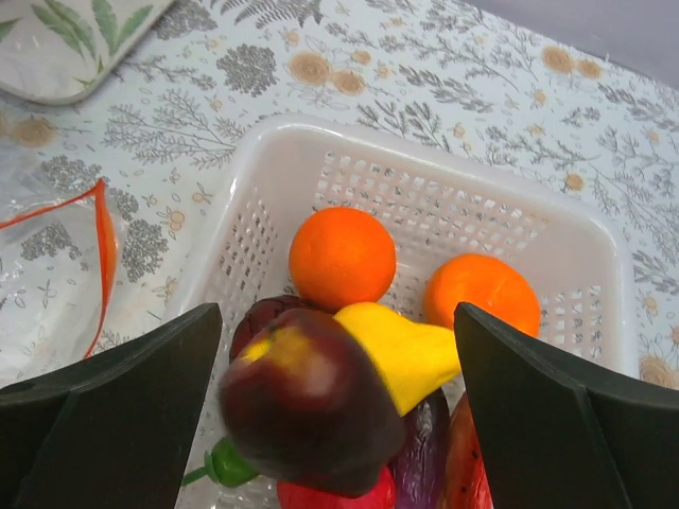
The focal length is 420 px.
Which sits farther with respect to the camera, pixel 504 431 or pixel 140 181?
pixel 140 181

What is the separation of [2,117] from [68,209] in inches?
4.06

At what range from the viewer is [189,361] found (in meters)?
0.118

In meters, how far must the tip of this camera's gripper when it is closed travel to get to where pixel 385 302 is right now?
0.196

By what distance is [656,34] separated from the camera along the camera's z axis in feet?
1.505

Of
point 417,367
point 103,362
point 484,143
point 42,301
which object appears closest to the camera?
point 103,362

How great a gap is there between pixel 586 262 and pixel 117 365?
0.289 metres

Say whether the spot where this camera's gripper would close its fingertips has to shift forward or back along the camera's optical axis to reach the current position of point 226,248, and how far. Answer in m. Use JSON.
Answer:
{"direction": "forward", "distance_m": 0.095}

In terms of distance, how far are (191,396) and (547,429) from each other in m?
0.093

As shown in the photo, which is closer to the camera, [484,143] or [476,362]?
[476,362]

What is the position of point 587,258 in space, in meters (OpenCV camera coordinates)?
(0.167, -0.001, 0.279)

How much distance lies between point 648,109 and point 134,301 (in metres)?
0.574

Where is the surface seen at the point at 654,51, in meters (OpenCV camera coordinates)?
(0.362, -0.240, 0.476)

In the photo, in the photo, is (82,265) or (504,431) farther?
(82,265)

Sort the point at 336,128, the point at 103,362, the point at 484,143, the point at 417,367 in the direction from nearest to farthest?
the point at 103,362 → the point at 417,367 → the point at 336,128 → the point at 484,143

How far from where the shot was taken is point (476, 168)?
0.274 meters

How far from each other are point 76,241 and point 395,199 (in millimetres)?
244

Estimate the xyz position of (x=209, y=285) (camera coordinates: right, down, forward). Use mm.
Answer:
(-73, 15, 234)

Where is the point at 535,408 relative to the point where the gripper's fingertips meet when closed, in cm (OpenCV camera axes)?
(4.2, 1.2, -6.2)

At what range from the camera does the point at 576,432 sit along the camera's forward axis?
0.072 metres

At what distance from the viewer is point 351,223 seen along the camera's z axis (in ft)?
0.915

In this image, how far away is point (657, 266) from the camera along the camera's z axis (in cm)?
40.3

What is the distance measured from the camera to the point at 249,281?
11.33 inches

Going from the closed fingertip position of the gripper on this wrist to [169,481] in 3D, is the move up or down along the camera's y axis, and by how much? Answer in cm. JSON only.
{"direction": "down", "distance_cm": 3.8}

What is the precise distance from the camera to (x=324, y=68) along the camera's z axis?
16.33 inches

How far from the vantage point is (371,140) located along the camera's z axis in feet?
0.883

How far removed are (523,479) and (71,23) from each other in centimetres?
48.1
